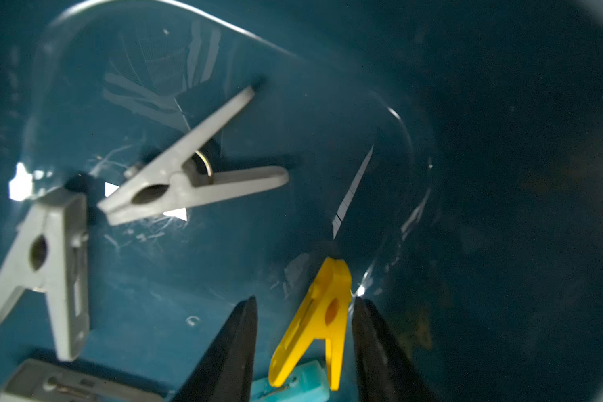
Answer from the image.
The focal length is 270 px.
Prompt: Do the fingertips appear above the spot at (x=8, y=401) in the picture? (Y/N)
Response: Y.

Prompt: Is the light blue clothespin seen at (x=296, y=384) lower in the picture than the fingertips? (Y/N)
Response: Y.

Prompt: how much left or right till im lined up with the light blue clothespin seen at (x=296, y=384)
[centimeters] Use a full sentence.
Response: I need to move sideways to line up with the light blue clothespin seen at (x=296, y=384), and the move is 0.5 cm to the left.

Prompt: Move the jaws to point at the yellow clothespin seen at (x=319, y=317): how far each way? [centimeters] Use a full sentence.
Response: In the wrist camera view, aligning the jaws with the yellow clothespin seen at (x=319, y=317) takes a move of 0.5 cm to the right and 1.3 cm down.

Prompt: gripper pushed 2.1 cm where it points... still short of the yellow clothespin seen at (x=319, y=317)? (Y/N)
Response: N.

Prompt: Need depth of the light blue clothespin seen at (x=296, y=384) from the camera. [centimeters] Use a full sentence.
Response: The light blue clothespin seen at (x=296, y=384) appears at a camera distance of 12.0 cm.

